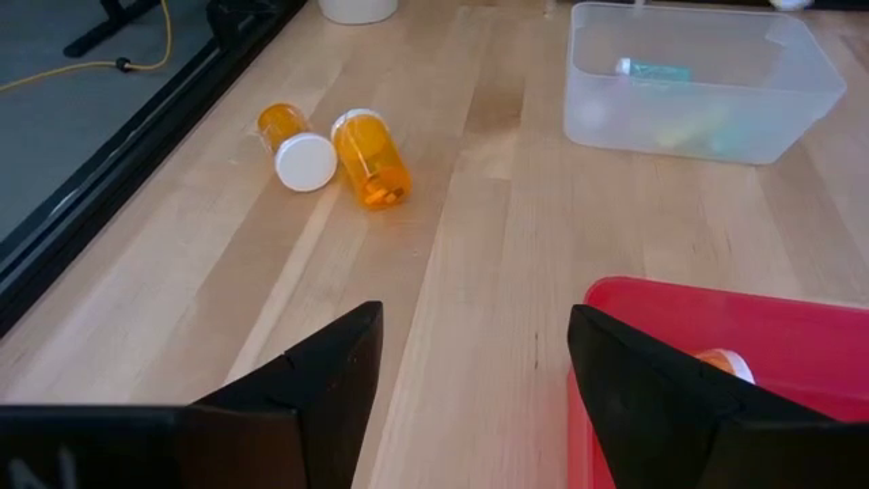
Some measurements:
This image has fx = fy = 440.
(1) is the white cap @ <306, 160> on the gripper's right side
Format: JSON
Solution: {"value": false}
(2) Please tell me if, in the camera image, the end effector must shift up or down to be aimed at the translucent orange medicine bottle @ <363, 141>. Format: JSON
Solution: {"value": "up"}
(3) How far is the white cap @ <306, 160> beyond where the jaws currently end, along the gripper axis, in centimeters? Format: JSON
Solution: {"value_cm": 22.6}
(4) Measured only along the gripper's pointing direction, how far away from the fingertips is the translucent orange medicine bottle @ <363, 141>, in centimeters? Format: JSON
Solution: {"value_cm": 22.7}
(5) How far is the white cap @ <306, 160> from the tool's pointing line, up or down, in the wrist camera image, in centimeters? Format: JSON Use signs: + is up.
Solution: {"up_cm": 0.6}
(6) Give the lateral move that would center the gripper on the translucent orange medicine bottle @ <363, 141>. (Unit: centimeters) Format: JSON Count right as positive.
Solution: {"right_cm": -6.5}
